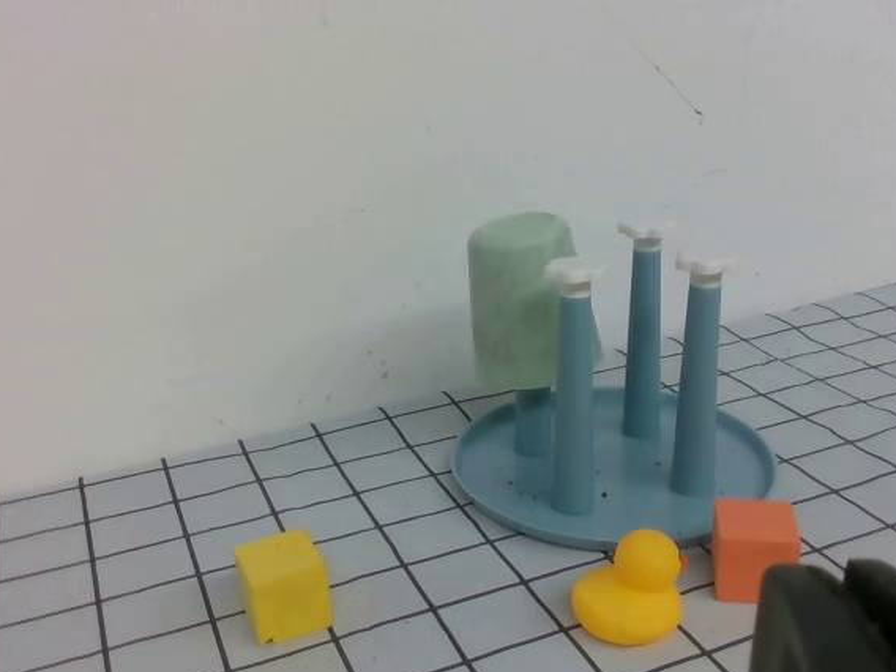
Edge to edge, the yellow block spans 37 millimeters.
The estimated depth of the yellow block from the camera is 425 millimeters.
